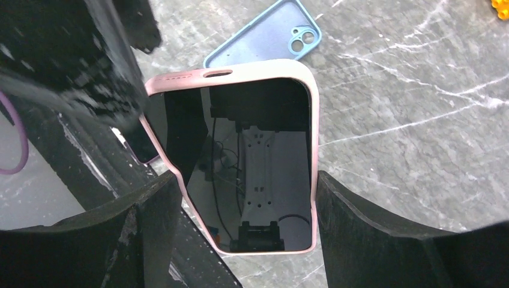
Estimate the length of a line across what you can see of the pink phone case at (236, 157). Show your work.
Real size ≈ 7.1 cm
Edges: (162, 159), (317, 155)
Size in the image = √((317 - 162)² + (159 - 155)²) = 155 px
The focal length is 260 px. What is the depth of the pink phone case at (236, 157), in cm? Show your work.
Depth = focal length × real size / size in the image = 260 × 7.1 / 155 = 11.9 cm
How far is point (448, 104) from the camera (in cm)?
34.6
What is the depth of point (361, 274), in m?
0.078
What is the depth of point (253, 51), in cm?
34.8
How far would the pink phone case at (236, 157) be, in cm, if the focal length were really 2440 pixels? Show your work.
Depth = focal length × real size / size in the image = 2440 × 7.1 / 155 = 111.8 cm
